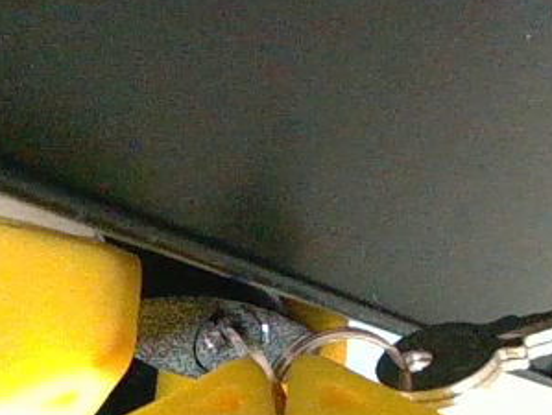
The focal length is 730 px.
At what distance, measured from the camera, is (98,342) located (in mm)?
102

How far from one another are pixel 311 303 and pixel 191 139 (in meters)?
0.037

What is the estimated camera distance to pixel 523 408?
0.629 m

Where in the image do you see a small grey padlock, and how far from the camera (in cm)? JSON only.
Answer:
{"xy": [176, 331], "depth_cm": 11.1}

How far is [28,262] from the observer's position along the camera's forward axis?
4.22 inches

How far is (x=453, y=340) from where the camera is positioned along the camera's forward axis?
102 millimetres

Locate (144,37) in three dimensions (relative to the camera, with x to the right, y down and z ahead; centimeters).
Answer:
(-1.7, -2.2, 9.3)

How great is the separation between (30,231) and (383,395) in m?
0.058

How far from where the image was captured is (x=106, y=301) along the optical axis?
0.342 feet

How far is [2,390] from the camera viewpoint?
102mm

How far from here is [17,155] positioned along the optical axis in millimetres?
91

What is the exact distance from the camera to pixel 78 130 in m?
0.094

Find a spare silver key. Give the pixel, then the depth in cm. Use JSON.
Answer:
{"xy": [516, 343], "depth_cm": 10.1}

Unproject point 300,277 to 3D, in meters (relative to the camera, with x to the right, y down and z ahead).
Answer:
(0.004, 0.011, 0.123)

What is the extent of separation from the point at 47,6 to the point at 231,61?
2.8 cm

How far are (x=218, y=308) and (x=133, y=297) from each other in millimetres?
14
